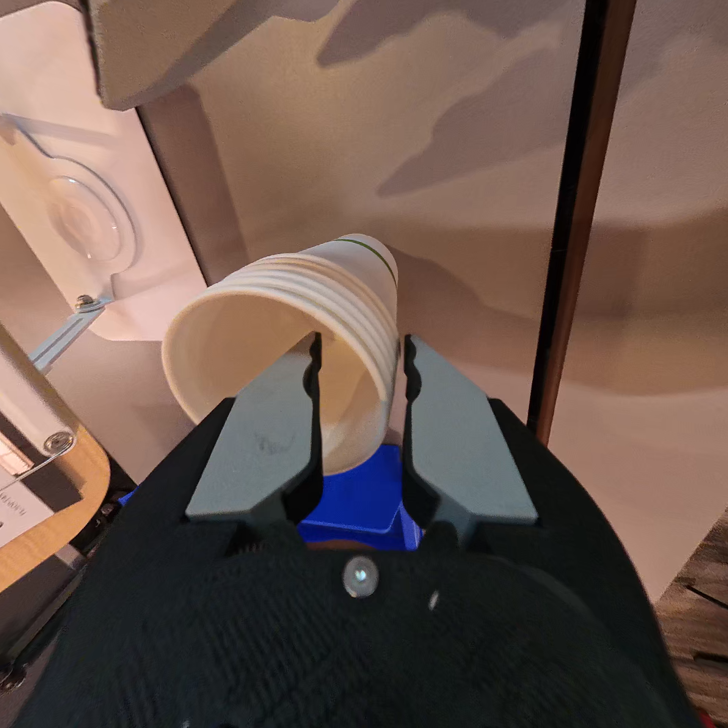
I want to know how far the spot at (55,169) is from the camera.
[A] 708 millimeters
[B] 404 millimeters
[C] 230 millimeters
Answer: [C] 230 millimeters
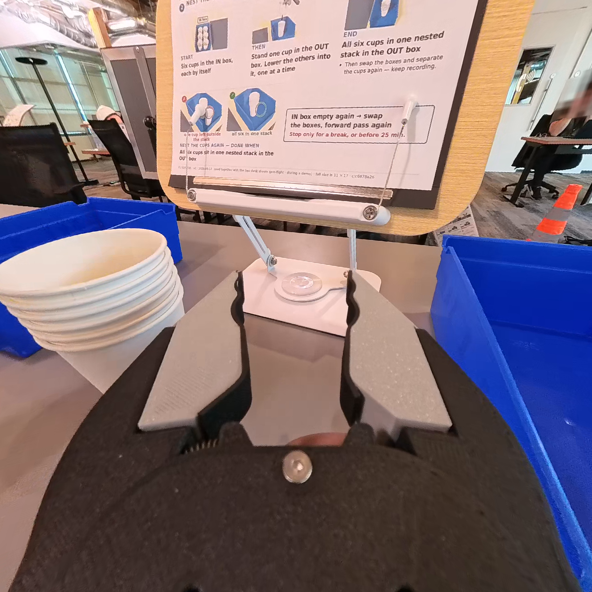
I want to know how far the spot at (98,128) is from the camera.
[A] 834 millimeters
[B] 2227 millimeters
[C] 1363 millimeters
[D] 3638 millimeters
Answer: [B] 2227 millimeters
